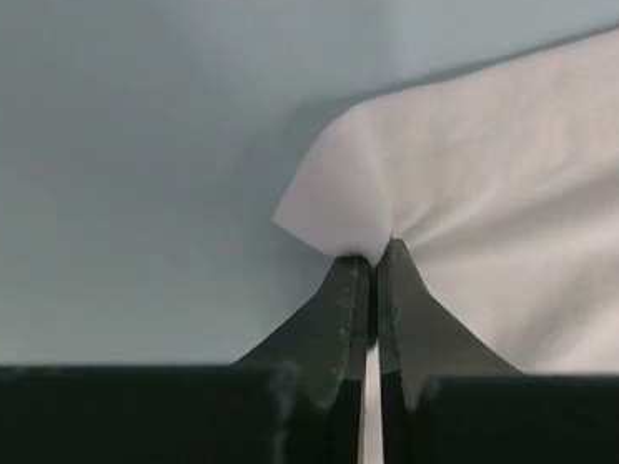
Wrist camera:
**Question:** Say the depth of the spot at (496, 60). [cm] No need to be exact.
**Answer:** 14

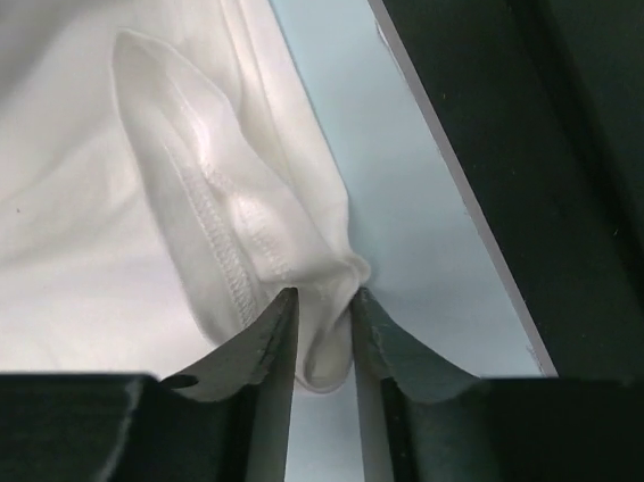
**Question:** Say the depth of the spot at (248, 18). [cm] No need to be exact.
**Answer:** 13

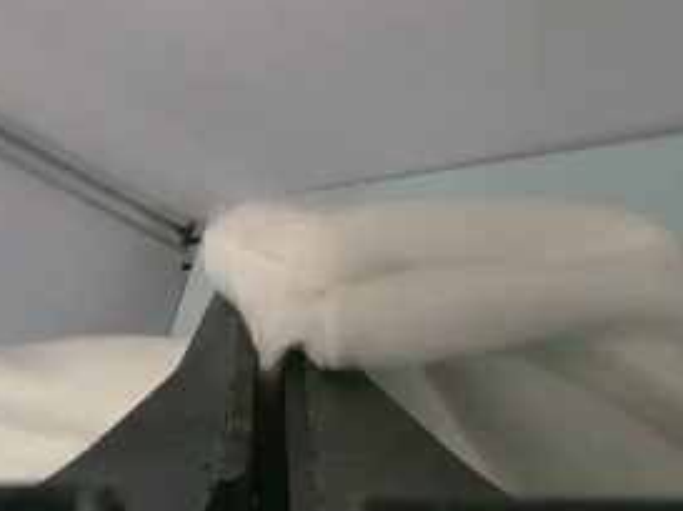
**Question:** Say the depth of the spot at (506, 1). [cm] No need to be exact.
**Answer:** 49

